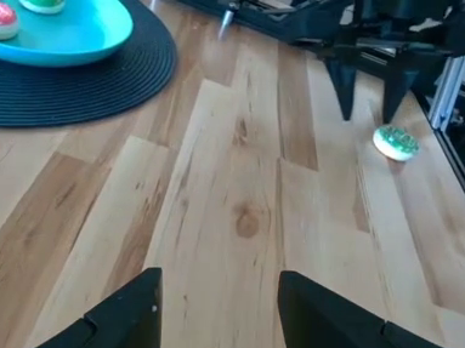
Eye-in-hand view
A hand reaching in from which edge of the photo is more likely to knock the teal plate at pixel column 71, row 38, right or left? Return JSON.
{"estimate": "left"}

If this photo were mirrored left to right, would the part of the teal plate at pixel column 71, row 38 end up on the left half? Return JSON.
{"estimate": "no"}

